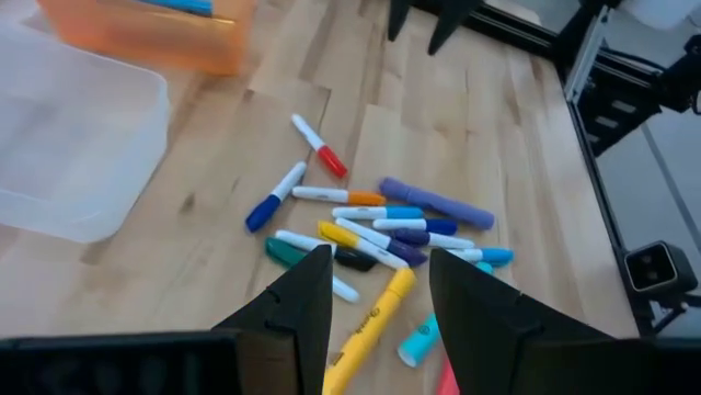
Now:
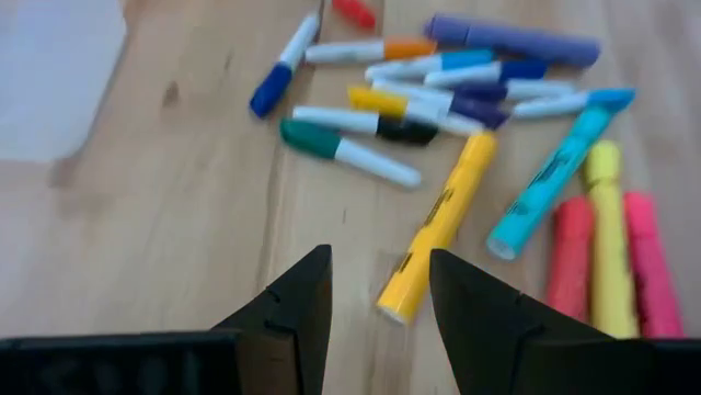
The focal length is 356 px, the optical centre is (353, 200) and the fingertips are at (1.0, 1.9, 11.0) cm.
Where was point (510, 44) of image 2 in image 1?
[435, 206]
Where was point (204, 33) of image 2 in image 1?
[221, 160]
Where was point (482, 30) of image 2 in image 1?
[417, 194]
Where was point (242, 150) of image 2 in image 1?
[233, 255]
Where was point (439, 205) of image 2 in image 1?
[369, 319]
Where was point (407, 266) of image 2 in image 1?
[338, 362]
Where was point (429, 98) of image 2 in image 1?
[374, 237]
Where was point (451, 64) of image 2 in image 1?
[393, 215]
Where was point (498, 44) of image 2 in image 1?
[427, 204]
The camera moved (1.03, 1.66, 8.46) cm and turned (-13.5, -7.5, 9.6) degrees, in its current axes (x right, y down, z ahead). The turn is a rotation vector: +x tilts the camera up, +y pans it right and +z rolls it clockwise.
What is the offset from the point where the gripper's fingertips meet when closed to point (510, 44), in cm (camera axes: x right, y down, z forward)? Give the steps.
In image 1: (435, 206)
Lens distortion: small
Without the rotation = (435, 206) rotated by (13.5, 7.5, -9.6) degrees = (482, 101)
Disparity in y = 101 − 44 = 57 px
Pixels from centre = 101 − 200 = -99 px
Depth = (focal length × move down − pixels from centre × move ahead) ÷ disparity = (356 × 1.66 − (-99) × 8.46) ÷ 57 = (590.96 − (-837.54)) ÷ 57 = 1428.5 ÷ 57 = 25.1 cm
Right of the camera ≈ 11.2 cm
Down from the camera ≈ -11.1 cm
From the fingertips = (right, down, depth) − fingertips = (11.2, -11.1, 25.1) − (1.0, 1.9, 11.0) = (10.2, -13.0, 14.1) cm
Between the fingers? no
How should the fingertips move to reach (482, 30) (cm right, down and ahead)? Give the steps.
In image 1: (417, 194)
Lens distortion: small
Without the rotation = (417, 194) rotated by (13.5, 7.5, -9.6) degrees = (460, 91)
Disparity in y = 91 − 30 = 61 px
Pixels from centre = 91 − 200 = -109 px
Depth = (focal length × move down − pixels from centre × move ahead) ÷ disparity = (356 × 1.66 − (-109) × 8.46) ÷ 61 = (590.96 − (-922.14)) ÷ 61 = 1513.1 ÷ 61 = 24.8 cm
Right of the camera ≈ 9.1 cm
Down from the camera ≈ -12.0 cm
From the fingertips = (right, down, depth) − fingertips = (9.1, -12.0, 24.8) − (1.0, 1.9, 11.0) = (8.1, -13.9, 13.8) cm
Between the fingers? no
